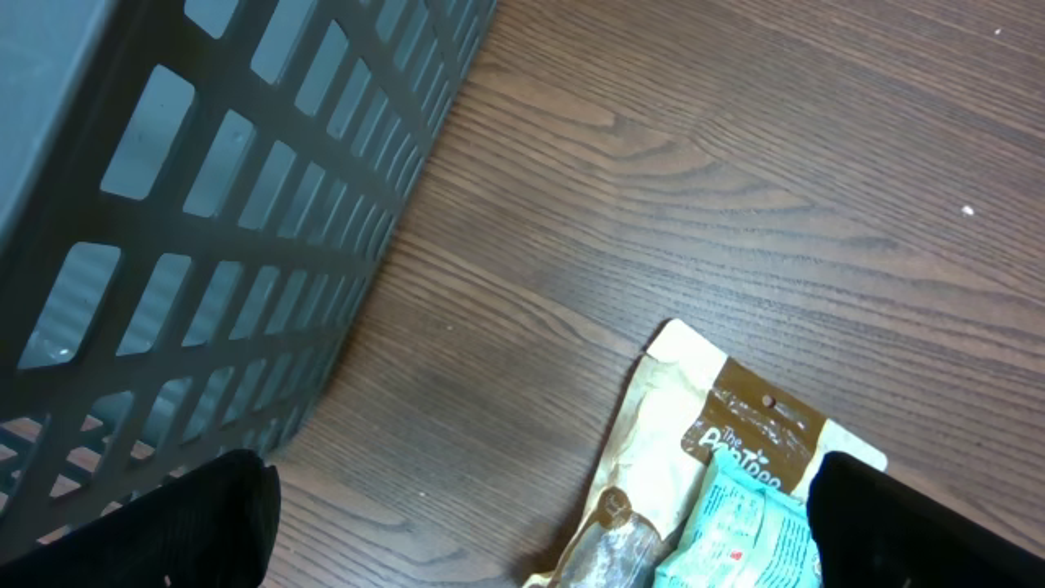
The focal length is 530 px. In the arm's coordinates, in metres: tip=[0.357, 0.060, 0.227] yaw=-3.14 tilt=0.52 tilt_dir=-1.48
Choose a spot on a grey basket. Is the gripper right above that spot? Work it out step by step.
Grey basket: at (157, 365)
Spot straight below the gripper: (541, 372)
Offset right in the picture ≈ -0.105 m
Offset up in the picture ≈ 0.016 m
Picture right, in the arm's axes = (cos(yaw), sin(yaw)) = (cos(-3.14), sin(-3.14)) = (-1.000, -0.002)
Picture up, in the arm's axes = (-sin(yaw), cos(yaw)) = (0.002, -1.000)
Move = offset right · picture right + offset up · picture up = -0.105 · (-1.000, -0.002) + 0.016 · (0.002, -1.000) = (0.105, -0.016) m
New position = tip + move = (0.357, 0.060) + (0.105, -0.016) = (0.462, 0.044) m
Distance to move = √(0.105² + (-0.016)²) = 0.106 m
Lined up (within 0.02 m)? 0.106 ≥ 0.02, so no
